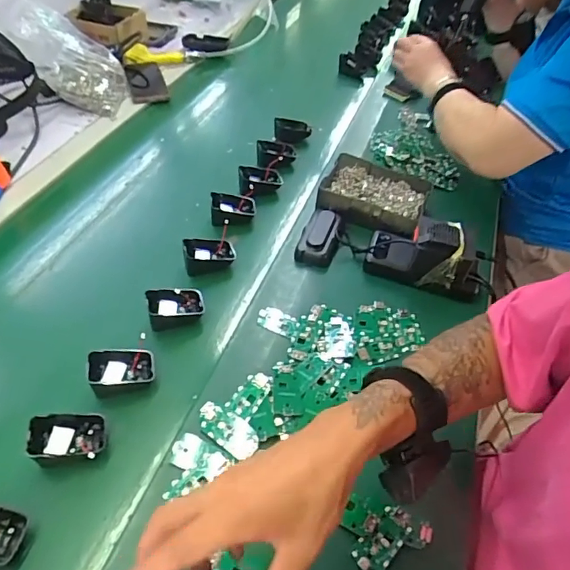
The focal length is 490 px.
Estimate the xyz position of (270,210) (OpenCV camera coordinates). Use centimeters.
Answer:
(-2.3, -12.0, 79.4)

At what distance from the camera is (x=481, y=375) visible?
0.416m

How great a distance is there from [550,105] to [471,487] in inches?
21.18

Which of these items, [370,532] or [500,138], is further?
[500,138]

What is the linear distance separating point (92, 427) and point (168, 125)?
2.283 feet

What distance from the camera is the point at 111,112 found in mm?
971

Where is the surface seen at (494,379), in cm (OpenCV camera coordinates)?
(17.8, 8.0, 42.2)

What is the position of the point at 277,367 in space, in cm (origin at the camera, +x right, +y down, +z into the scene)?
(-0.9, 9.4, 56.5)

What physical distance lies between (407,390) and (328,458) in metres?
0.093

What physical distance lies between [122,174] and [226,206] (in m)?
0.207

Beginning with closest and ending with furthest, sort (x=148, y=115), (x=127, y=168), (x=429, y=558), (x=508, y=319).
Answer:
(x=508, y=319)
(x=429, y=558)
(x=127, y=168)
(x=148, y=115)

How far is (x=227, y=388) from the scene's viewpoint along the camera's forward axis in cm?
54.0

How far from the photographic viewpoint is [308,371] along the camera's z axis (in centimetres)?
56.1

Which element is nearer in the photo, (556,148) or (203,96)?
(556,148)

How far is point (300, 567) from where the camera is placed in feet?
1.027

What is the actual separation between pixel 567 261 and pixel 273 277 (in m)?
0.541

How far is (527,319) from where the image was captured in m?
0.403

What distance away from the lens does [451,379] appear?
0.404 metres

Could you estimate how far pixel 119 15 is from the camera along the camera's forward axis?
117.9cm

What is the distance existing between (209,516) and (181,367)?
0.925 ft

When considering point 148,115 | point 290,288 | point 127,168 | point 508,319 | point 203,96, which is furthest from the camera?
point 203,96

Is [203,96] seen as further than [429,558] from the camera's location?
Yes

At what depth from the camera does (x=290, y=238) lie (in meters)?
0.727
